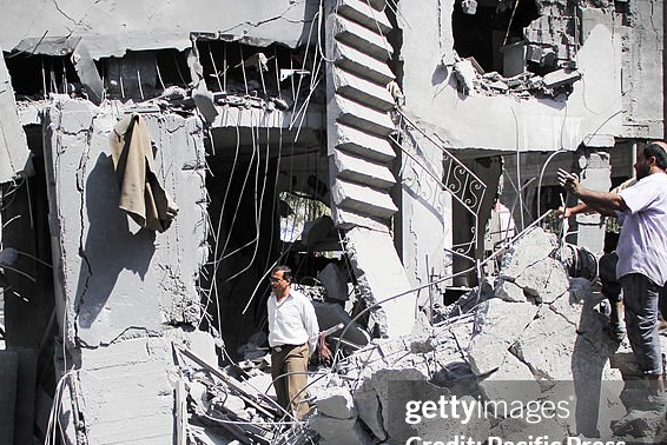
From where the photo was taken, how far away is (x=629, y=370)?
495 cm

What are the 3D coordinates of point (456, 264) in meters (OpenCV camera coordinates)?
(1.70, 0.59, 12.17)

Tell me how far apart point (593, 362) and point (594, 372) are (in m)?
0.06

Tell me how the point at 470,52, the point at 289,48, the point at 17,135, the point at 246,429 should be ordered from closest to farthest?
the point at 246,429
the point at 17,135
the point at 289,48
the point at 470,52

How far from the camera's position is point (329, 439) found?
518 cm

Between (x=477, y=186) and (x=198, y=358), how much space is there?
5169mm

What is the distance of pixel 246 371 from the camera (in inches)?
333

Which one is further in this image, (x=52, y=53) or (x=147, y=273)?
(x=52, y=53)

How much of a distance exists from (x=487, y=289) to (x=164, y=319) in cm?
304

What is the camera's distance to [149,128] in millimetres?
7251

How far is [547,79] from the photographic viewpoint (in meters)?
11.5

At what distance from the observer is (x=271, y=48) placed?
10106 millimetres

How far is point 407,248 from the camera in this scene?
10.0 metres

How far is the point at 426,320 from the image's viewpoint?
7.27 metres

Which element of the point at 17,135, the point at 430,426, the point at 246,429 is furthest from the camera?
the point at 17,135

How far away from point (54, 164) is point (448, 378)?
3.93 metres

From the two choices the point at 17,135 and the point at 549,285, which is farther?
the point at 17,135

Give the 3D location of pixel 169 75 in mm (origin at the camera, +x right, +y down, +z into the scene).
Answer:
(-1878, -1666, 9923)

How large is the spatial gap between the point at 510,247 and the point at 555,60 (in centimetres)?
724

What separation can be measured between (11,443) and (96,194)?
258 cm

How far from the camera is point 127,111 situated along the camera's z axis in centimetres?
766

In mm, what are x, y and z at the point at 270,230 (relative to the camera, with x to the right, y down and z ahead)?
(-903, 113, 12350)

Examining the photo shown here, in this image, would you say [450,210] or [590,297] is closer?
[590,297]
